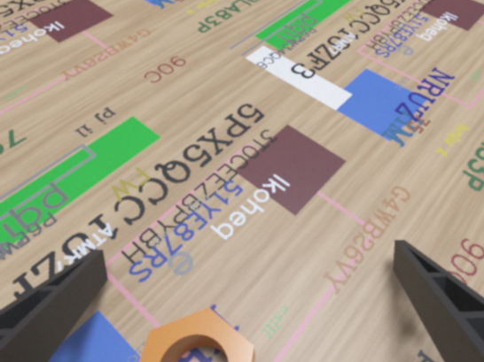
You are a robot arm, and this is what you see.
Please say if the nut is on the left or right of the tool.
left
The surface at (338, 127) — how far ahead of the fingertips along the approach axis in centimeters? Number only.
6.2
From the camera's perspective on the wrist, up or down to point at the surface at (191, 38)?
up
Quick one: in the hand's frame, is the nut up or down from the tool line, and how far in centimeters? Number only. Positive means up.
-1.2
Could you work out how far sideways the hand has to go to line up with the surface at (458, 230) in centimeters? Number only. Positive means right.
8.5
